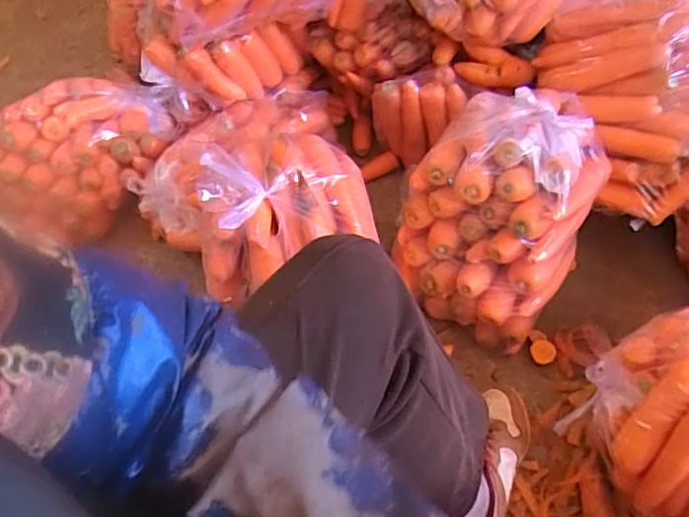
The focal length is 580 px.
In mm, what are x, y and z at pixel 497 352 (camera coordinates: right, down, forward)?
(232, 143, 887)

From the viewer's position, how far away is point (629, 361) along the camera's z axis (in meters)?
0.704

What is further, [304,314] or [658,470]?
[658,470]

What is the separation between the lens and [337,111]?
1293 mm

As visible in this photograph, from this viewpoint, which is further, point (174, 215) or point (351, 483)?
point (174, 215)

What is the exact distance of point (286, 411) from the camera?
300 millimetres

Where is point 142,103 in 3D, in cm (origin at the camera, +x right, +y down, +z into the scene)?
(-41.0, -31.6, 118.6)

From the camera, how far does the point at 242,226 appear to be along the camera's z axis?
714 millimetres

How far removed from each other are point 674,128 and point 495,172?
27.7 cm

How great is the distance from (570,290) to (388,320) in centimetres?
66.4

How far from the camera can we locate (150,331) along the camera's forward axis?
11.52 inches

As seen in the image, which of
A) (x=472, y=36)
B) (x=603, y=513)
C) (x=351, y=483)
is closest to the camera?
(x=351, y=483)

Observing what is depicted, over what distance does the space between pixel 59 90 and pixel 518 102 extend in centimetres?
87.4

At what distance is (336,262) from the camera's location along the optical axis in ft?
1.566

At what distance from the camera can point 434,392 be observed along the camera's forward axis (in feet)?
1.754

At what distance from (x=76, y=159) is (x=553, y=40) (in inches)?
34.80

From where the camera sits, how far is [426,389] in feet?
1.736

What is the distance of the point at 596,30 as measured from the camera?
84.8 cm

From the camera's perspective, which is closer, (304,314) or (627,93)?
(304,314)

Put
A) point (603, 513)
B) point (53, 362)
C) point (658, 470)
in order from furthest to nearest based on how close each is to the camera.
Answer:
point (603, 513)
point (658, 470)
point (53, 362)

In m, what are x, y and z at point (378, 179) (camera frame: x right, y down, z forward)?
(0.069, -0.162, 1.189)

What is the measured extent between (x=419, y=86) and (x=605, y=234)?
15.91 inches

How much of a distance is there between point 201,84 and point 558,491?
2.981 feet
